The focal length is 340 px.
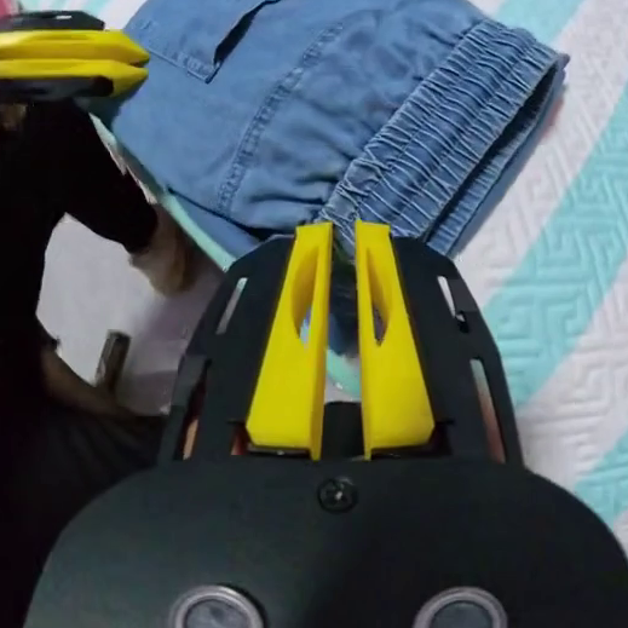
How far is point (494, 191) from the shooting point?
21.4 cm

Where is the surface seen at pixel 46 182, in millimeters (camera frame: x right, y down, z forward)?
(-398, -166, 392)

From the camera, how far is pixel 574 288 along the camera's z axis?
20.7 cm

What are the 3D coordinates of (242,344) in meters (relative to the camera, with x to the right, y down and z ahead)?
(-0.017, 0.008, 0.082)

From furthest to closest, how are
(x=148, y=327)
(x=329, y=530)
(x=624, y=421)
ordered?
1. (x=148, y=327)
2. (x=624, y=421)
3. (x=329, y=530)

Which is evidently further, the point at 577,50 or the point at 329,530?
the point at 577,50

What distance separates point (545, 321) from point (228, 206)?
243 millimetres

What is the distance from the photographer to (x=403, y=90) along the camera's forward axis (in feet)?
0.64

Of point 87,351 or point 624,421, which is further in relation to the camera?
point 87,351

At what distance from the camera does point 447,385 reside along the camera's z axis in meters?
0.07

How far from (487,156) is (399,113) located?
7.0 cm

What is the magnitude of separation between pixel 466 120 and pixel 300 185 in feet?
0.39

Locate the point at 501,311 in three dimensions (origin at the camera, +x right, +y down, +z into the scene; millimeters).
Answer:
(131, 3, 221)

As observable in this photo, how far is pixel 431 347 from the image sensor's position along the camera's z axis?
7.8 centimetres

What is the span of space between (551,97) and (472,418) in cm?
30.7

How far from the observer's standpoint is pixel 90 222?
0.58 metres

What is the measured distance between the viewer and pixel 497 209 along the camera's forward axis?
0.22m

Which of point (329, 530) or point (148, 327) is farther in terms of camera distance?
point (148, 327)

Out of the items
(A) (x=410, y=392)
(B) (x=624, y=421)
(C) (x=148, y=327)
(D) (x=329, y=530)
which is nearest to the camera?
(D) (x=329, y=530)

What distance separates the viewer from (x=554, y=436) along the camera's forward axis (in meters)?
0.21

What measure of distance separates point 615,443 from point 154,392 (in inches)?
40.80

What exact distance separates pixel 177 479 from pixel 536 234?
0.26 meters

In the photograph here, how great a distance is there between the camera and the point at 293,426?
2.68 inches
